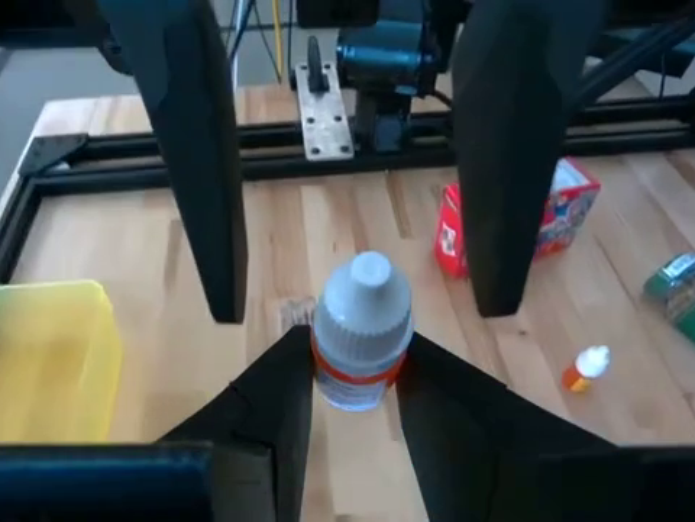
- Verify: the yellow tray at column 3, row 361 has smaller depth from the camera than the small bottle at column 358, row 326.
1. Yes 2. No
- 2.
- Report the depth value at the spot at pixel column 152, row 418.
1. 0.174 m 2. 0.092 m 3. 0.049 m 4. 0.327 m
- 4.
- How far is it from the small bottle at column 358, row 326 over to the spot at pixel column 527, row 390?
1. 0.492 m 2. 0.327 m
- 2.
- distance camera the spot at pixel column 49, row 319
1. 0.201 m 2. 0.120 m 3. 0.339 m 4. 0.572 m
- 3.
